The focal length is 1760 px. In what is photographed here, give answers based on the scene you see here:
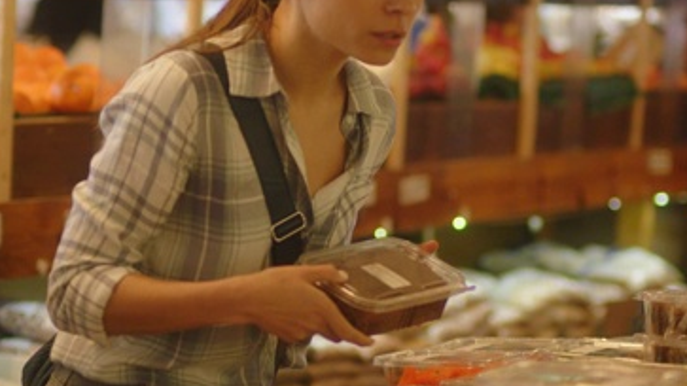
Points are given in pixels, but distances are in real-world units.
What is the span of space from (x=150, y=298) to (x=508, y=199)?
4021 millimetres

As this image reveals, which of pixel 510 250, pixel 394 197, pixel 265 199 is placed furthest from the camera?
pixel 510 250

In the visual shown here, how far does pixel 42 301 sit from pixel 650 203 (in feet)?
10.9

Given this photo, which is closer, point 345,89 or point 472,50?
point 345,89

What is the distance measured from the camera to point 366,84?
2.84 m

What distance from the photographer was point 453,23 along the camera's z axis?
6.00m

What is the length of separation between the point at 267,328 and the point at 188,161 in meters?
0.29

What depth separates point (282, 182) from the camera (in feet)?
8.54

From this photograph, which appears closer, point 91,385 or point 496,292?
point 91,385

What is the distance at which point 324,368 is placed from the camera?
530 cm

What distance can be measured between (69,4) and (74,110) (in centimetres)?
55

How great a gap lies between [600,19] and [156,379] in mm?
4837

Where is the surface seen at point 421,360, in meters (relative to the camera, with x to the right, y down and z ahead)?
(0.12, 0.25, 2.69)

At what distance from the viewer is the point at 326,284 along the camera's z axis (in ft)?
8.08

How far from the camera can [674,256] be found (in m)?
7.69

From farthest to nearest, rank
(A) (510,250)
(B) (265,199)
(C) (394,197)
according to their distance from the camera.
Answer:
(A) (510,250) → (C) (394,197) → (B) (265,199)

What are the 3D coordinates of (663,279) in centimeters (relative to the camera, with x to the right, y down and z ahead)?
(126, 34, 694)

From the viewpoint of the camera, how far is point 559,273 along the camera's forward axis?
681 cm

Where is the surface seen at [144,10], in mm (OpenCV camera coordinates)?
(-534, -490, 4718)

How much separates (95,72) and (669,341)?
238 centimetres

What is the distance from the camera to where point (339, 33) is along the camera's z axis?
8.40ft

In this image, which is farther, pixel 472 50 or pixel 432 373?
pixel 472 50

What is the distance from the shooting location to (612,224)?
741 centimetres
